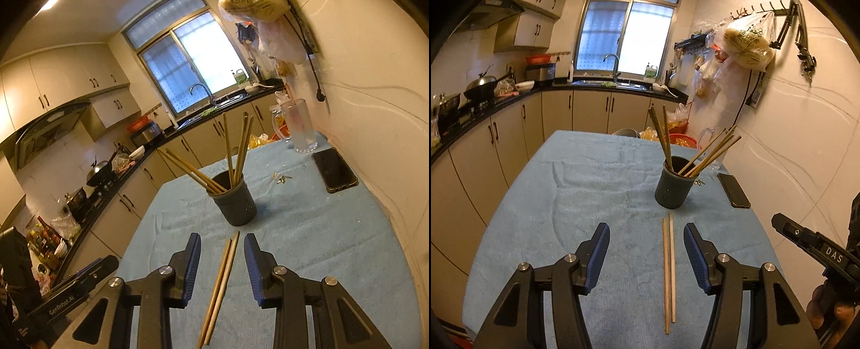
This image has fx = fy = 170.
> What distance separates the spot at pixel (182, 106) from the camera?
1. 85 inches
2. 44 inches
1
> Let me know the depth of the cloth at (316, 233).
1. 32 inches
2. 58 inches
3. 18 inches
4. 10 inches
4
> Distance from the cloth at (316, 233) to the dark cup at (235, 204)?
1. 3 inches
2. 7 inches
2
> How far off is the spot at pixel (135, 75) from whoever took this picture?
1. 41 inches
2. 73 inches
2
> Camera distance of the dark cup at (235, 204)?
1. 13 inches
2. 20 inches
1
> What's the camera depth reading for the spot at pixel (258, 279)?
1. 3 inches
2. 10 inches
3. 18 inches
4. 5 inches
1
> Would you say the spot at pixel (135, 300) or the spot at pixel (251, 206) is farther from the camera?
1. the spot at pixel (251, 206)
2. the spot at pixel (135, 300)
1
